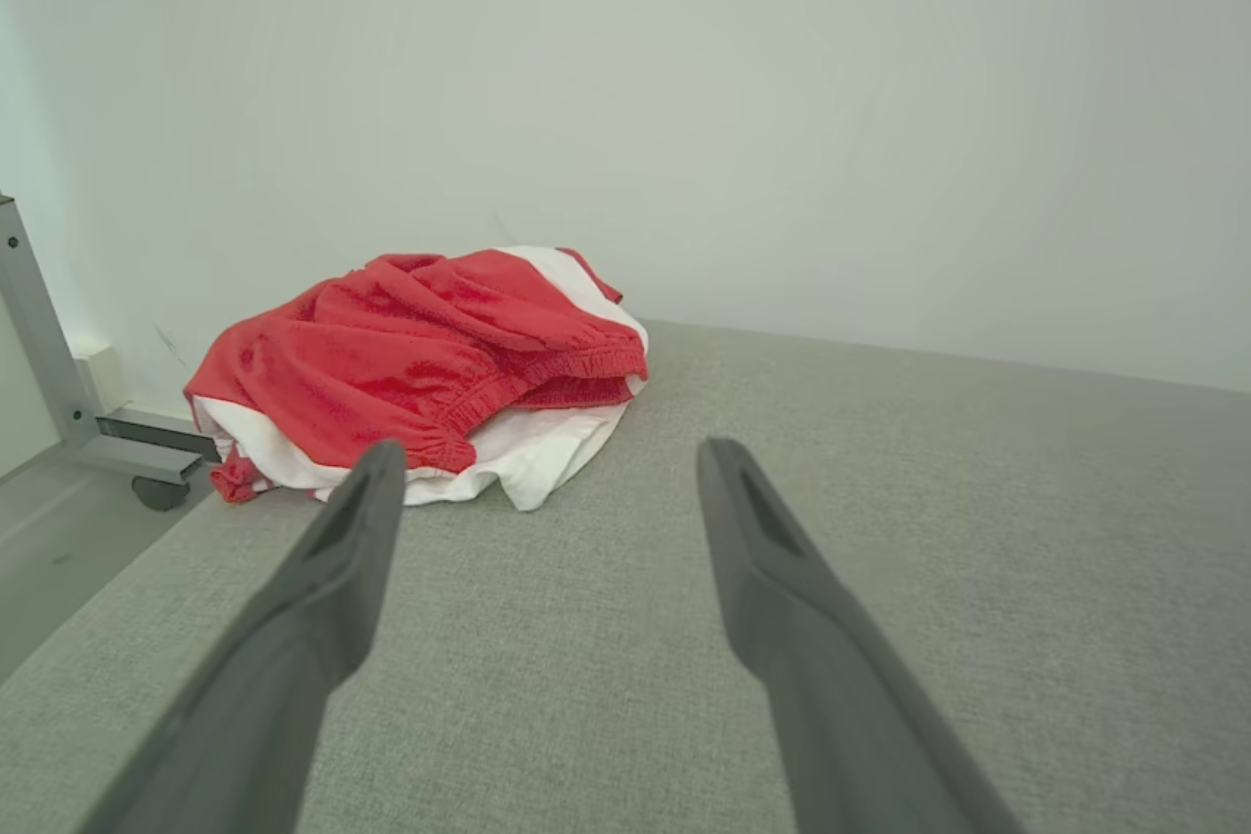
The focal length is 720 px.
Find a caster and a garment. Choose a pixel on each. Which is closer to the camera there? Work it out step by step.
Caster: pixel (163, 494), depth: about 84.6 cm
Garment: pixel (457, 355), depth: about 36.3 cm
Depths: 36.3 < 84.6
Closer: garment
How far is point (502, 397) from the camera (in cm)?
37.1
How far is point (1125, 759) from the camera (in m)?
0.214
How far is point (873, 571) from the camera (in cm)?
28.1
